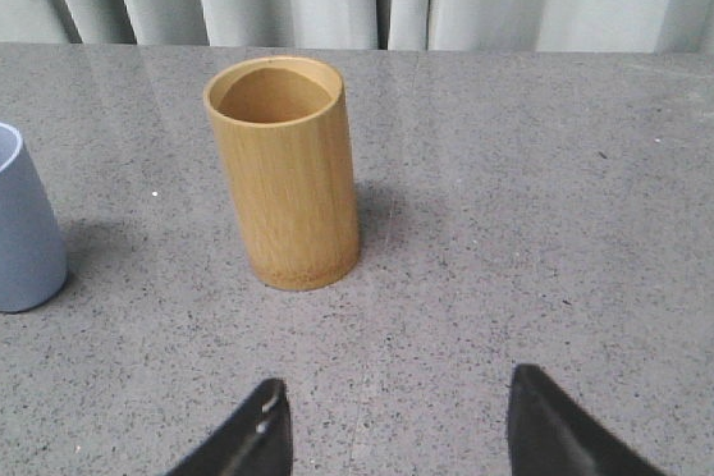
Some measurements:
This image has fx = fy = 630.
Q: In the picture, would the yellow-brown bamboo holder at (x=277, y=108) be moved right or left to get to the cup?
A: Left
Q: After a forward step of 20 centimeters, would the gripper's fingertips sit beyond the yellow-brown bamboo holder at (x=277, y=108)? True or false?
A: False
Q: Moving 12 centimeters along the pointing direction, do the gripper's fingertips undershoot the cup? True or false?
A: True
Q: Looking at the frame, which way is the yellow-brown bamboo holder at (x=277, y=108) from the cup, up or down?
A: Up
